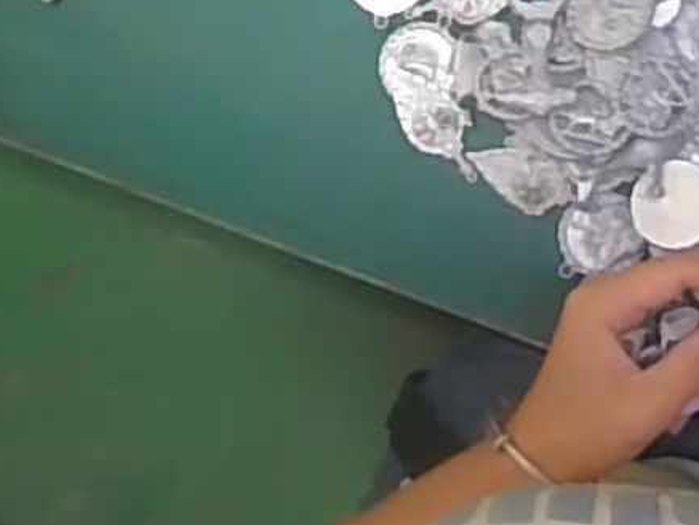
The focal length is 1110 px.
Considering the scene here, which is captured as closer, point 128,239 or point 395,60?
point 395,60

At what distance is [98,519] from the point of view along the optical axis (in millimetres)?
1363

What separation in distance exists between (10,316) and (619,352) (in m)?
1.042

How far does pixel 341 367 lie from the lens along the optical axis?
1330mm

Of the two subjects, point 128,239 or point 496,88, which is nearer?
point 496,88

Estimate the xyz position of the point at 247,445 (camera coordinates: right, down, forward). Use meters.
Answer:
(-0.119, 0.216, 1.350)

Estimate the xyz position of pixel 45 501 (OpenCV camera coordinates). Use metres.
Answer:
(-0.351, 0.278, 1.367)

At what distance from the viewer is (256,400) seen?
4.414 feet

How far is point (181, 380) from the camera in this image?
4.385ft

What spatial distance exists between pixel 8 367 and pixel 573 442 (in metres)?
1.041

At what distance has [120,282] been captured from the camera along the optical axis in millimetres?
1305

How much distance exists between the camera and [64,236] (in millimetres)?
1308

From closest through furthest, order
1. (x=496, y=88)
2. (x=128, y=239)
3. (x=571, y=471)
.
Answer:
(x=571, y=471) < (x=496, y=88) < (x=128, y=239)

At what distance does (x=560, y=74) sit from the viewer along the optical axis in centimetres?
46.1

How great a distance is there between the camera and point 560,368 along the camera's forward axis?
0.430 metres

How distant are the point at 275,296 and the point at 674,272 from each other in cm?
93.0

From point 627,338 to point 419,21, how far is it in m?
0.171

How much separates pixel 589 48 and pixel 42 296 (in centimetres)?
98.2

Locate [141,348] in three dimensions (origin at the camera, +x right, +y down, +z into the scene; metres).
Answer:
(-0.236, 0.097, 1.320)

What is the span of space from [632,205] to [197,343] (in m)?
0.920

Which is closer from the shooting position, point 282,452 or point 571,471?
point 571,471

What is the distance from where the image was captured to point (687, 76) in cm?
44.9

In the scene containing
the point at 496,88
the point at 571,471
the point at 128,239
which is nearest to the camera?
the point at 571,471
